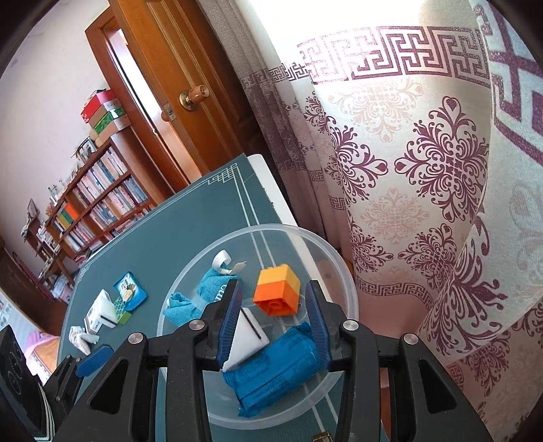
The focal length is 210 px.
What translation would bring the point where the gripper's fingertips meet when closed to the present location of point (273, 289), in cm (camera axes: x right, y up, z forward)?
(0.0, -1.7, 5.5)

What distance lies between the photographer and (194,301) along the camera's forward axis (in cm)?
20.8

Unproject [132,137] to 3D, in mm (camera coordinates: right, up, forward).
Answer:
(-931, 617, 1059)

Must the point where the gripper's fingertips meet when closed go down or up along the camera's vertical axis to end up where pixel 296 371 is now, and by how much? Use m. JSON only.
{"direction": "down", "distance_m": 0.078}

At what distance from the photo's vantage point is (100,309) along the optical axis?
0.264 meters

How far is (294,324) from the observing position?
18.8 centimetres

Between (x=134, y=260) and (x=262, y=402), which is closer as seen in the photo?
(x=262, y=402)

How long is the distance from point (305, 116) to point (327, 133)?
6.5 centimetres

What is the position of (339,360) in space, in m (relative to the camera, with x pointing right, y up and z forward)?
(0.026, -0.051, 0.067)

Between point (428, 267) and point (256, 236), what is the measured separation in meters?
0.284

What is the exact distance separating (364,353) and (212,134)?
27.50 inches

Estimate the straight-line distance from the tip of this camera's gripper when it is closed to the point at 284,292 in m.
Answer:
0.055

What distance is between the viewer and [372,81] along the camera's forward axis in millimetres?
134

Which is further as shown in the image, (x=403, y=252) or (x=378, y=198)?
(x=403, y=252)

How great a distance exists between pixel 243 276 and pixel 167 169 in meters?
1.354

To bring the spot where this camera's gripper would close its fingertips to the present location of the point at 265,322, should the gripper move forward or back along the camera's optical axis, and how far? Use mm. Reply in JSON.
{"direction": "forward", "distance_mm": 73}

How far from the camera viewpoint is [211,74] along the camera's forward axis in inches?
23.84

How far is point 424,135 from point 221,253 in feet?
0.833

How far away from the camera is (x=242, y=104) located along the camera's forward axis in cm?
78.7

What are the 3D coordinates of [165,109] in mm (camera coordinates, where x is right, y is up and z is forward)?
(-305, 346, 468)

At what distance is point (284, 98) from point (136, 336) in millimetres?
696

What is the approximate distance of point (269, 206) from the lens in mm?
338

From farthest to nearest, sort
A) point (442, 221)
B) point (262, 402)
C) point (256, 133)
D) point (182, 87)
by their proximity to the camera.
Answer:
1. point (256, 133)
2. point (182, 87)
3. point (442, 221)
4. point (262, 402)

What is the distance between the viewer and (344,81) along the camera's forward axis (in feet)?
0.480

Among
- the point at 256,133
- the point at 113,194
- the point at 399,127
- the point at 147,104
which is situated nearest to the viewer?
the point at 399,127

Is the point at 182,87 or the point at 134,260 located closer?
the point at 134,260

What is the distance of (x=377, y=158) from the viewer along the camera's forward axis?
0.190m
